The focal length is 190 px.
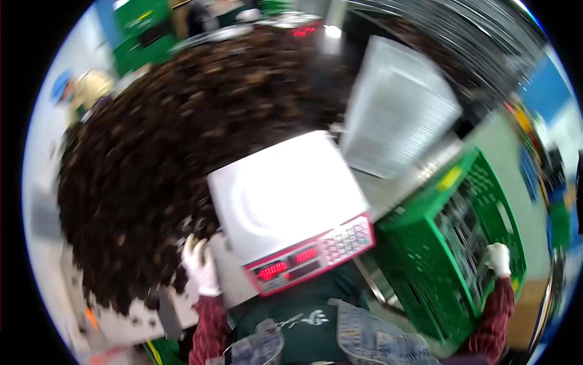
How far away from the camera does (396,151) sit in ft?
1.407

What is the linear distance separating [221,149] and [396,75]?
0.464m

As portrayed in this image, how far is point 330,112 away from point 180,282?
27.48 inches

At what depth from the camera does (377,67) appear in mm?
337

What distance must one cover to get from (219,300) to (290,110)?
1.816 feet

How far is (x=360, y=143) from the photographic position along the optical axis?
0.487 metres

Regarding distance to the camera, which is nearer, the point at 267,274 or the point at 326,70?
the point at 267,274

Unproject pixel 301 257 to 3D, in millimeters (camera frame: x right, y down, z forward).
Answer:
(-14, 143, 389)

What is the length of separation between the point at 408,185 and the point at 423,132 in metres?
0.281

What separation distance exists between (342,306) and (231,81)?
0.551m

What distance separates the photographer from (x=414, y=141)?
14.63 inches

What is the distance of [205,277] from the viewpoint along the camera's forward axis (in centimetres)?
37.1

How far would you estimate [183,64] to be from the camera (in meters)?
0.348

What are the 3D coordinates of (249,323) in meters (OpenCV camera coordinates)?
(-0.157, 0.354, 0.393)

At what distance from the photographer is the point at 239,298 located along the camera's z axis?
0.412 m

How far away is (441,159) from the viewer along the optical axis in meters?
0.600

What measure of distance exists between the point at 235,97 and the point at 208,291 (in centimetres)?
48.8

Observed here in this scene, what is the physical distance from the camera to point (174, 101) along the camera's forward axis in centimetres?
35.9

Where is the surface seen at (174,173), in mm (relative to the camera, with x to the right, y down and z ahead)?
(-383, -54, 433)
